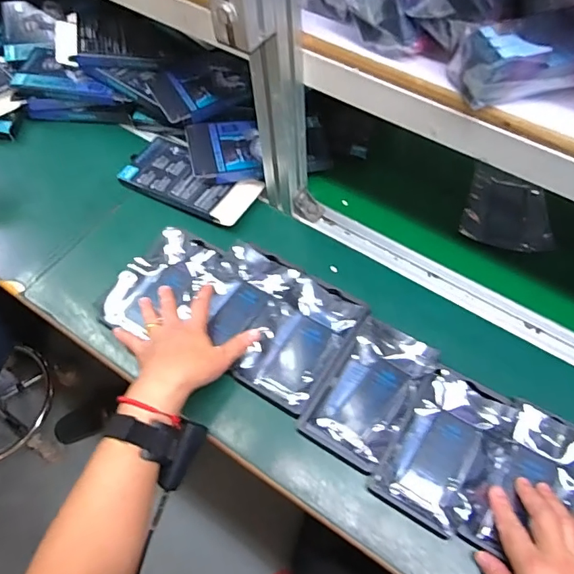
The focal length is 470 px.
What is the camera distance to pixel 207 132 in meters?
0.671

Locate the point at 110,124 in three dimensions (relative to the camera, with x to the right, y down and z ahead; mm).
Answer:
(-275, -252, 761)

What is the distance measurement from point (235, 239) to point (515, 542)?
0.455m

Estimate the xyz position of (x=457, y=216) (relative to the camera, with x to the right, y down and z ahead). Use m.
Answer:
(0.230, -0.094, 0.634)

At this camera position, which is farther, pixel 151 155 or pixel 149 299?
pixel 151 155

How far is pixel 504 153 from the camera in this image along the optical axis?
446mm

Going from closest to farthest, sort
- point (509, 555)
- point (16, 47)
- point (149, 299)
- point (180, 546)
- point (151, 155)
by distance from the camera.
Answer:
1. point (509, 555)
2. point (149, 299)
3. point (151, 155)
4. point (16, 47)
5. point (180, 546)

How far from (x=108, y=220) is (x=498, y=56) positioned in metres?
0.512

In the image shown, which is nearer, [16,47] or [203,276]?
[203,276]

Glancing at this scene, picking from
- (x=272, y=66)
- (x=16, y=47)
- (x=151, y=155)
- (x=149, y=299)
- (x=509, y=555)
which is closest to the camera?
(x=509, y=555)

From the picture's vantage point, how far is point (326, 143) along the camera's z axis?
0.666 metres

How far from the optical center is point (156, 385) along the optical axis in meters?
0.449

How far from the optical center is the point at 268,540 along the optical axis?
1.003m

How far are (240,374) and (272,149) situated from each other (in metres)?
0.267

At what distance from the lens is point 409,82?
1.486 ft

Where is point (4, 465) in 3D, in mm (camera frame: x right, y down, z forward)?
(-709, 449, 1178)

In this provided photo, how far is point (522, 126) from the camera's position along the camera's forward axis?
1.353ft

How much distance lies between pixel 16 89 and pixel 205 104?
0.297 meters

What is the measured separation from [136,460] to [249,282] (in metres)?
0.257

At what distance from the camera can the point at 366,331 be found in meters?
0.545

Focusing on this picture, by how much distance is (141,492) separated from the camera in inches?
16.29

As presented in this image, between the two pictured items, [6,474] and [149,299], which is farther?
[6,474]

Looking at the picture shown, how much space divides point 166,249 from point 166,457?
27.6 centimetres
